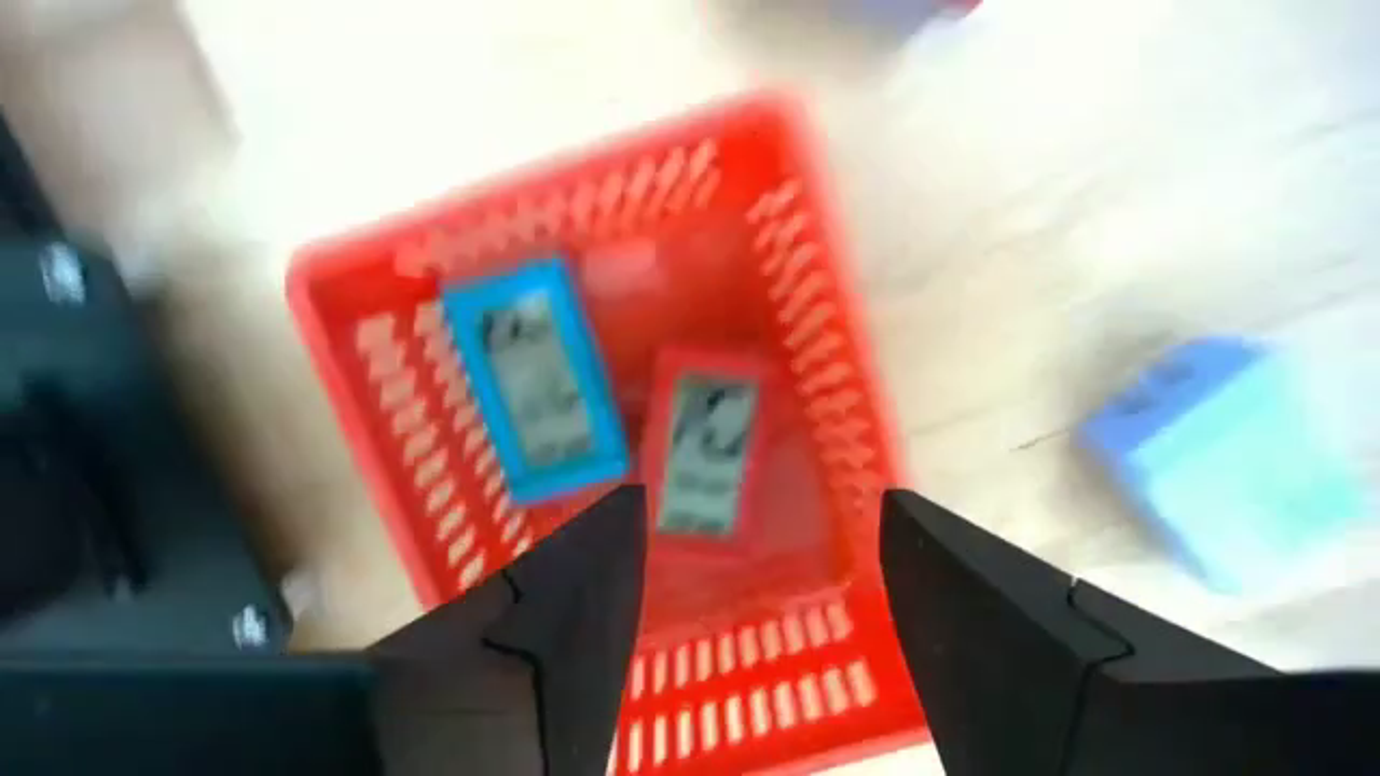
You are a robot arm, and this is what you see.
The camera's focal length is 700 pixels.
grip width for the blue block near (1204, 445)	4.7 cm
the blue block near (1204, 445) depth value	18.3 cm
